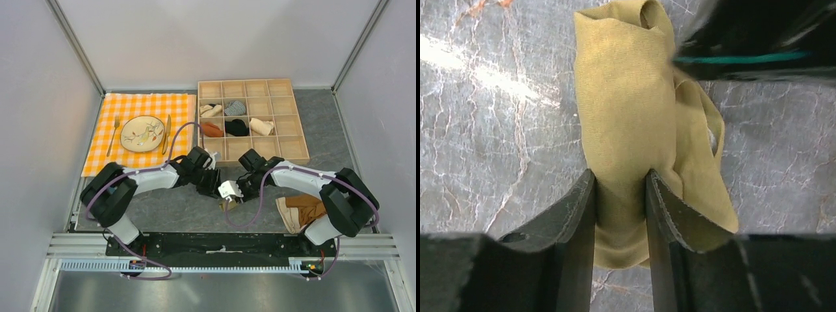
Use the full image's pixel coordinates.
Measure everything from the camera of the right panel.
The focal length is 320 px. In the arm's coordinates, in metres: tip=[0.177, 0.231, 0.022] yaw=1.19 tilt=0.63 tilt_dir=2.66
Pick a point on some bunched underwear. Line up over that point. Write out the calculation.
Bunched underwear: at (623, 102)
Where the gripper would land: (621, 178)
Gap right in the image ≈ 0.000 m
Gap up in the image ≈ 0.039 m
Image right, in the arm's axes = (cos(yaw), sin(yaw)) = (cos(1.19), sin(1.19)) = (0.372, 0.928)
Image up, in the arm's axes = (-sin(yaw), cos(yaw)) = (-0.928, 0.372)
Move = gap right × image right + gap up × image up = 0.000 × (0.372, 0.928) + 0.039 × (-0.928, 0.372) = (-0.036, 0.015) m
Target = tip + move = (0.177, 0.231) + (-0.036, 0.015) = (0.141, 0.246) m
Length of the move = √((-0.036)² + 0.015²) = 0.039 m
Already lined up (within 0.02 m)? 0.039 ≥ 0.02, so no
